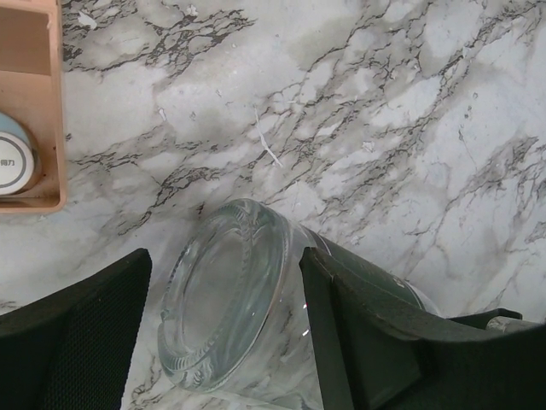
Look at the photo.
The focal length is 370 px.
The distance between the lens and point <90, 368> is 8.3 centimeters.
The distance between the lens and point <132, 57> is 18.8 centimeters.
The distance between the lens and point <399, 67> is 27.7 centimeters.
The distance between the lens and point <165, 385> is 21.8 centimeters.
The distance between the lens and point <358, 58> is 25.8 centimeters.
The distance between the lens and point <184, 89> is 20.3 centimeters.
